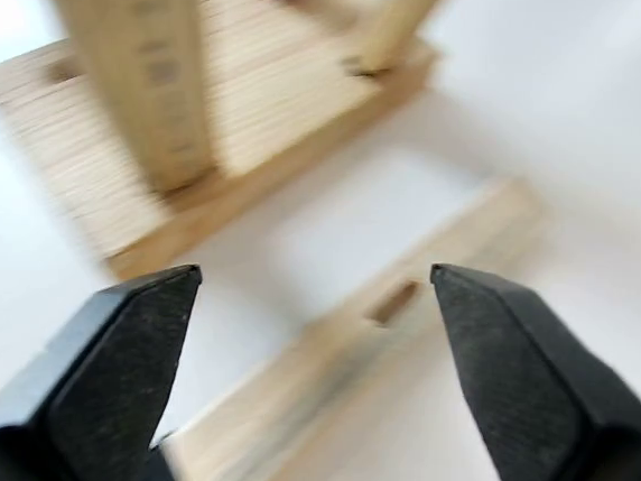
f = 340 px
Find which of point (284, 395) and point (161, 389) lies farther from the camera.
point (284, 395)
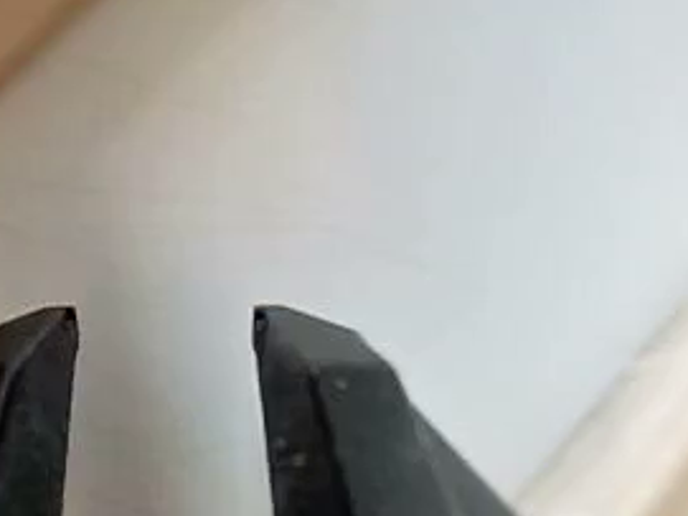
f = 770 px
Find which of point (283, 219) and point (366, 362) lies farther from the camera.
point (283, 219)
